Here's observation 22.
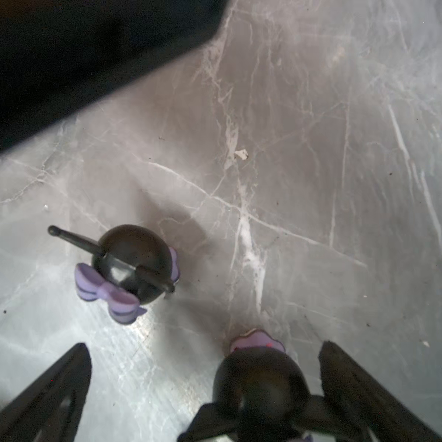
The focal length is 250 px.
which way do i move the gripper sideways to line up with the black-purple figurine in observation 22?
Left

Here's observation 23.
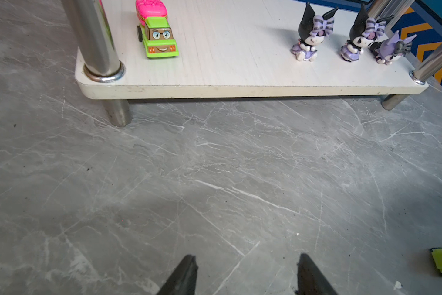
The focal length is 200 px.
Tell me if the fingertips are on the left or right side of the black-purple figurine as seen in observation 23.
Left

